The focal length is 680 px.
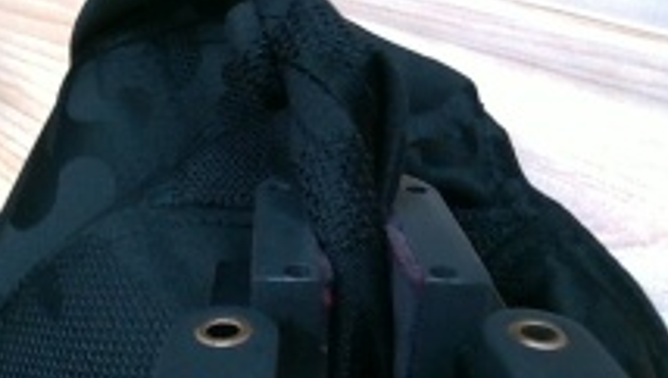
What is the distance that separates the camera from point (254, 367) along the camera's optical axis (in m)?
0.07

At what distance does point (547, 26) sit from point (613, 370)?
0.19m

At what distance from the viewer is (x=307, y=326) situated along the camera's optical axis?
0.263ft

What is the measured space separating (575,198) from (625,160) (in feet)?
0.06

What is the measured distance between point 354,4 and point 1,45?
0.17 metres

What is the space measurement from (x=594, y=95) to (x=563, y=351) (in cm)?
16.2

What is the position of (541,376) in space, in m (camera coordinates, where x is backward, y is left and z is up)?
(-0.066, -0.020, -0.018)

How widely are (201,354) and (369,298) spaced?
0.089ft

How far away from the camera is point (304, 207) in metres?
0.10

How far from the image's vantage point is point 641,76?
0.710 feet

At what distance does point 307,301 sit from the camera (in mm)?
80

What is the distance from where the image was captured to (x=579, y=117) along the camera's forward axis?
0.696 feet

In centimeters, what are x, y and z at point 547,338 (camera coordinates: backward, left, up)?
(-7.5, -2.3, -1.6)

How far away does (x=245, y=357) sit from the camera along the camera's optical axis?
2.66 inches

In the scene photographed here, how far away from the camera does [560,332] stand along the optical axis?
7.4 cm

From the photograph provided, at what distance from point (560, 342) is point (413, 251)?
2.1cm

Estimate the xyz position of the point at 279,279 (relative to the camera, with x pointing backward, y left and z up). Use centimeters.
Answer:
(-7.9, 0.7, -1.1)

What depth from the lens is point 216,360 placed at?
0.220 ft
